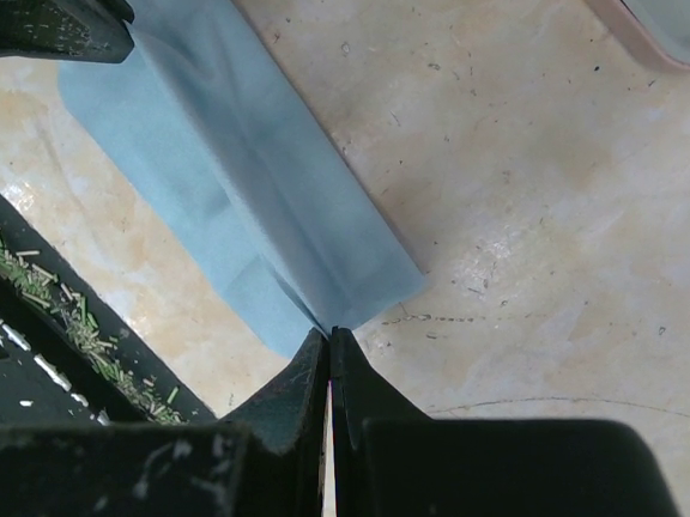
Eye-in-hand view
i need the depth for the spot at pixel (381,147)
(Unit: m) 0.156
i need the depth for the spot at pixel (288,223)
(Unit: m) 0.159
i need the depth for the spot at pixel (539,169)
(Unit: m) 0.151
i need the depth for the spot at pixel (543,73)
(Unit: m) 0.143
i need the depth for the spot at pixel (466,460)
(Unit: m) 0.032
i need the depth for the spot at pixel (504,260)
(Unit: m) 0.161
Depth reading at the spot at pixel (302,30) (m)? 0.149
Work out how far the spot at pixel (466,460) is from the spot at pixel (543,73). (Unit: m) 0.142
